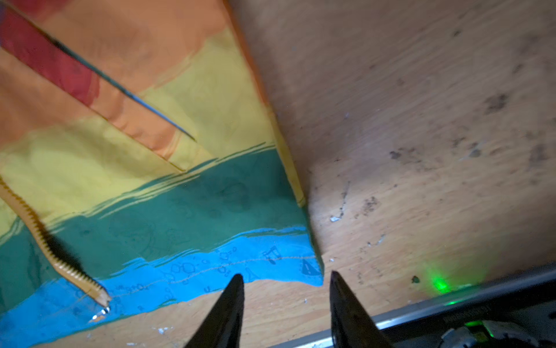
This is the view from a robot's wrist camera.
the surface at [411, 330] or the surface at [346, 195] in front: The surface at [346, 195]
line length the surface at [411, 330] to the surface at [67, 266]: 0.292 m
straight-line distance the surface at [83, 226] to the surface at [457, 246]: 0.275 m
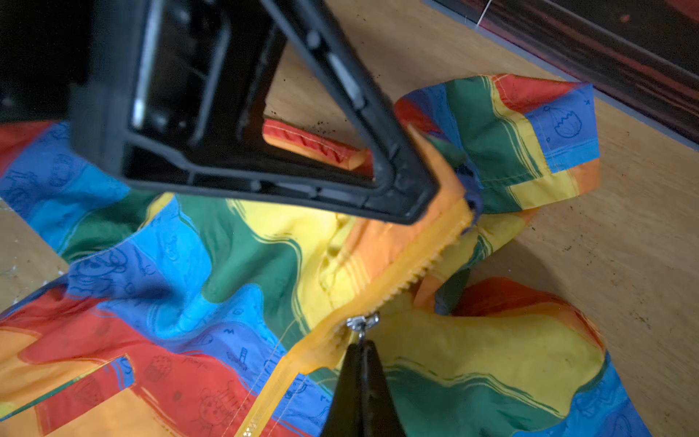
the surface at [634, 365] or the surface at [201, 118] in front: The surface at [201, 118]
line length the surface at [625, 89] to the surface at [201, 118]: 0.467 m
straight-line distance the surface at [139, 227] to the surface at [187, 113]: 0.212 m
